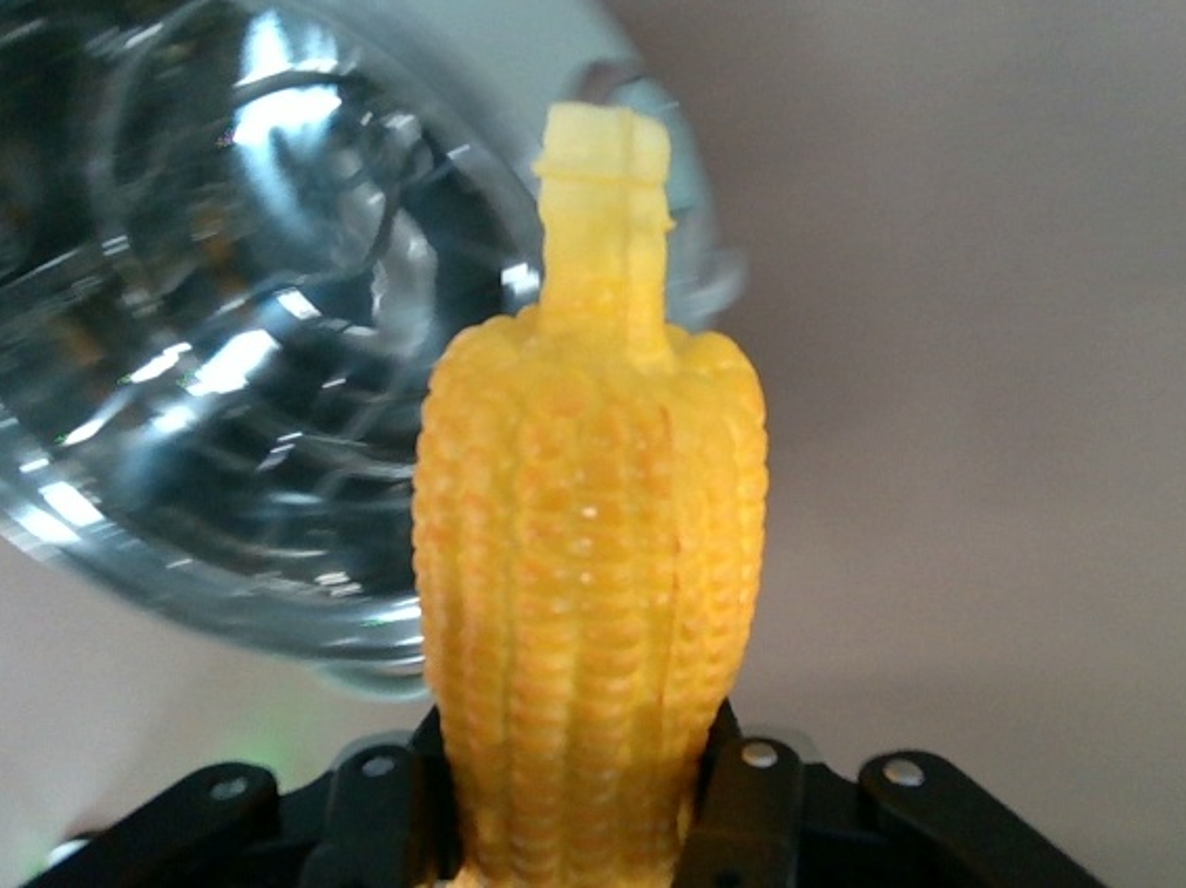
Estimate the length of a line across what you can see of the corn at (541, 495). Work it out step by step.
Actual size ≈ 5.1 cm
Endpoints: (413, 495), (765, 495)
Apparent size = 765 − 413 = 352 px
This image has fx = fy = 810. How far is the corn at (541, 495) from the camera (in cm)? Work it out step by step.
Depth = focal length × actual size ÷ apparent size = 810 × 5.1 ÷ 352 = 11.7 cm
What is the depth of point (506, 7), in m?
0.22
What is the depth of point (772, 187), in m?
0.31
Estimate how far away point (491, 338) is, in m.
0.12
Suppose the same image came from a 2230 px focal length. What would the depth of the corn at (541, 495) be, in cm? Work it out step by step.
Depth = focal length × actual size ÷ apparent size = 2230 × 5.1 ÷ 352 = 32.3 cm
